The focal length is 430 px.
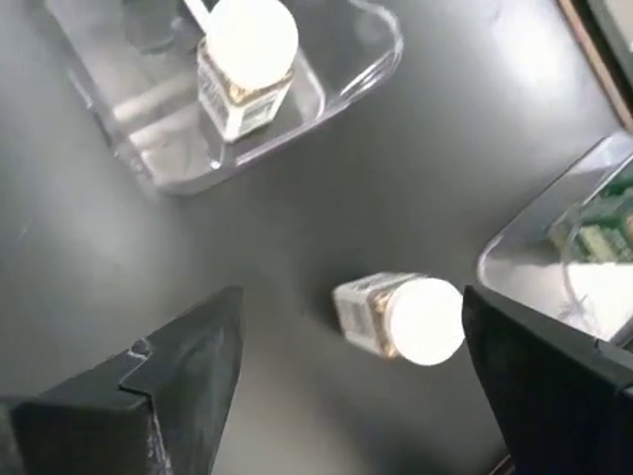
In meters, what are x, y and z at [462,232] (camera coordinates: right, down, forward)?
(0.124, -0.004, 0.362)

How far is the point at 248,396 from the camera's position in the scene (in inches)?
12.15

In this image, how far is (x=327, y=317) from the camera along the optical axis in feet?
1.075

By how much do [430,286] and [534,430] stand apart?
0.534 ft

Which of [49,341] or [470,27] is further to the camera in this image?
[470,27]

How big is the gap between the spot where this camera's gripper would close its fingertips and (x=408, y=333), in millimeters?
132

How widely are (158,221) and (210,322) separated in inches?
9.48

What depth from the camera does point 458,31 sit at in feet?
1.243

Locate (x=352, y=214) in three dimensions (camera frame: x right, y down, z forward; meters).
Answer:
(0.029, -0.018, 0.339)

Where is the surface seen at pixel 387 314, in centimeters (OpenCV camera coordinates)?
(3.9, 4.3, 23.9)

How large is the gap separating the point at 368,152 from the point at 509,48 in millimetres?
179

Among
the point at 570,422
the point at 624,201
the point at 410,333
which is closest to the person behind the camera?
the point at 570,422

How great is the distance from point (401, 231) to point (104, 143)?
0.229 metres

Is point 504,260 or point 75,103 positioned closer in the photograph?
point 75,103

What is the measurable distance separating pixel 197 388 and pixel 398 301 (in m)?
0.175

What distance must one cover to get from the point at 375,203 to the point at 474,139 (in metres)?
0.112

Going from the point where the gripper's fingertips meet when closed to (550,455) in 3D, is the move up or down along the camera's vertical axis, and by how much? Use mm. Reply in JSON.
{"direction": "down", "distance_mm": 20}

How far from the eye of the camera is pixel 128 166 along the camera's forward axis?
301 millimetres

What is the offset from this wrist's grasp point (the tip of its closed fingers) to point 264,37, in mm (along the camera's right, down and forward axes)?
(-39, -119, 108)

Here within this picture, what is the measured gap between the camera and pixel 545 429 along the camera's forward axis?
7.4 centimetres

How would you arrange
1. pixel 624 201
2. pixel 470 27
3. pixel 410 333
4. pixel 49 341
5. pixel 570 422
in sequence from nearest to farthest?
pixel 570 422 → pixel 410 333 → pixel 49 341 → pixel 624 201 → pixel 470 27

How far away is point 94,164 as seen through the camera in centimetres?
29.6

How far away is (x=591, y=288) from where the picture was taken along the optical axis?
1.276 ft

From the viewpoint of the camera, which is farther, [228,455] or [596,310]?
[596,310]

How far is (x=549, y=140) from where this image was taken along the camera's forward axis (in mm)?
394

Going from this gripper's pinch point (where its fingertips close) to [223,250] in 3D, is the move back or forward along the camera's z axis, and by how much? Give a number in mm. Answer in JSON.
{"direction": "forward", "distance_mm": 204}

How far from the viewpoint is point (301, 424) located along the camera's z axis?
316mm
